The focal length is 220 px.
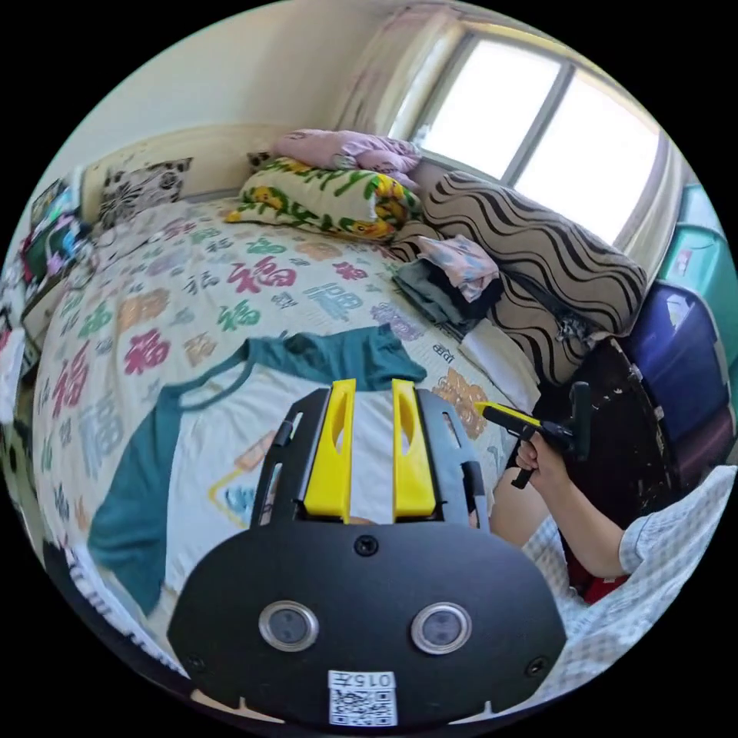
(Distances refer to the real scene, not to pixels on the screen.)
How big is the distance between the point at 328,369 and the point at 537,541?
1.878 ft

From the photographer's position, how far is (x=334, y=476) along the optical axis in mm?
70

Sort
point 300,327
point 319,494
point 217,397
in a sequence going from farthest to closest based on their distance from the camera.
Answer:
1. point 300,327
2. point 217,397
3. point 319,494

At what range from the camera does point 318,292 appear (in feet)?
2.086

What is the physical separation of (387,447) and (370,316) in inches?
15.79

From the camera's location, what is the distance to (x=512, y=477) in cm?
43.3

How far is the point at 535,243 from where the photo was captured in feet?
2.105

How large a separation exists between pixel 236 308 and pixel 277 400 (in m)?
0.307

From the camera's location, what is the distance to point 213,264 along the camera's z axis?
0.584 metres

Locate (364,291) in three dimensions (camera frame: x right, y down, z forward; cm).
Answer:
(-3.6, -29.1, 71.6)

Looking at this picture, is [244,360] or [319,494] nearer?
[319,494]

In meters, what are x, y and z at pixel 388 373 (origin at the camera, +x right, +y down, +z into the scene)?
(0.030, -0.006, 0.456)

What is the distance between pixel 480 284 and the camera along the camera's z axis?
0.689 m

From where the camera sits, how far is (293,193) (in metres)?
0.828

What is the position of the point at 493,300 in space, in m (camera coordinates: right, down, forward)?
(0.492, -0.312, 0.780)

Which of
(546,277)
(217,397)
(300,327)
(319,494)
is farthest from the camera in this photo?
(546,277)

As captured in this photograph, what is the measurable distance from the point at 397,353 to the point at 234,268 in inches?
24.59

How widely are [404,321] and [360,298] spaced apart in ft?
0.540

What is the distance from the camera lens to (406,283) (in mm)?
782

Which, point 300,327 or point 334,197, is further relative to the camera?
point 334,197

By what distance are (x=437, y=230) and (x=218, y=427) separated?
1.172m

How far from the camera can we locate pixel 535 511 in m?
0.331
